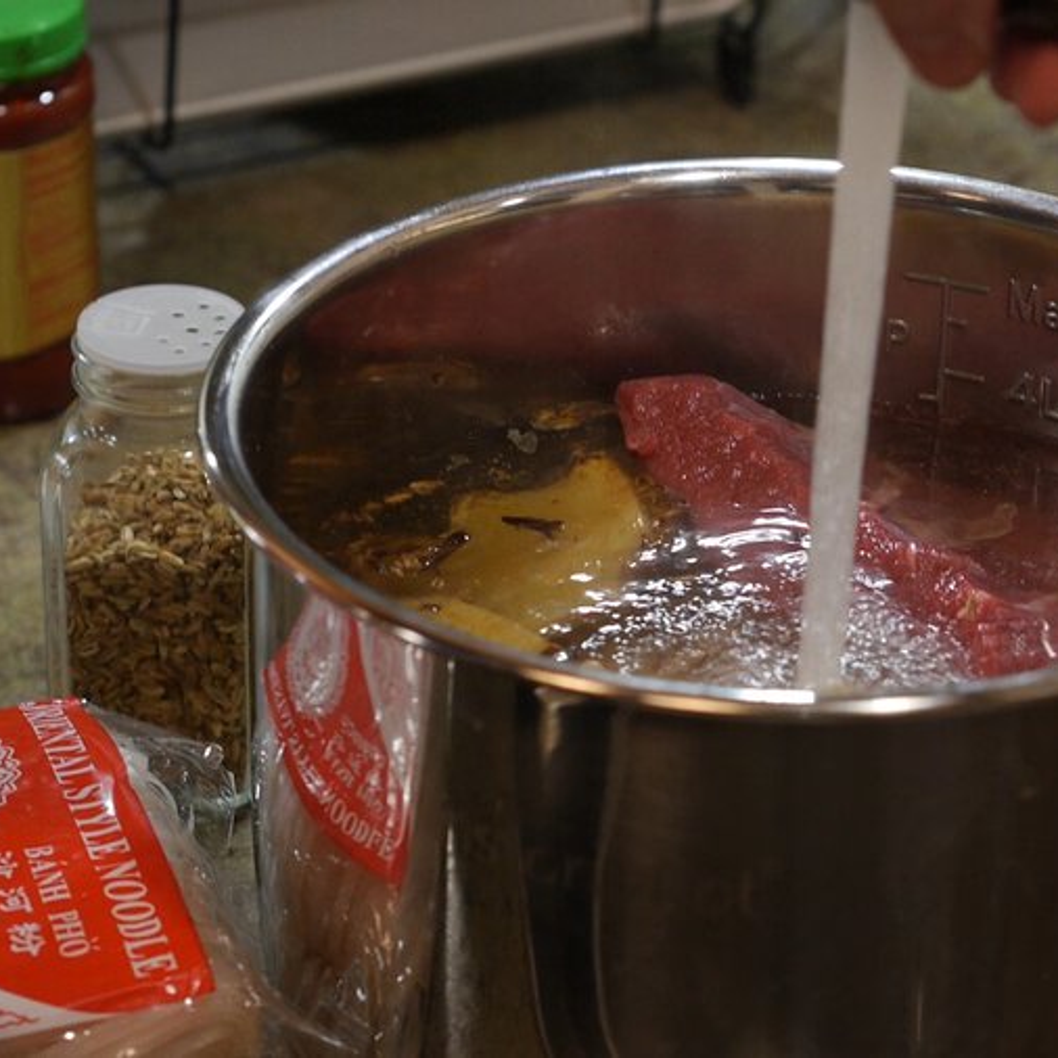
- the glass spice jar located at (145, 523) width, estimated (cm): 4
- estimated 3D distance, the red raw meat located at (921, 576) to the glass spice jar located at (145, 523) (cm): 16
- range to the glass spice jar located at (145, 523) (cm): 75
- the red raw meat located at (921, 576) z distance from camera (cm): 72
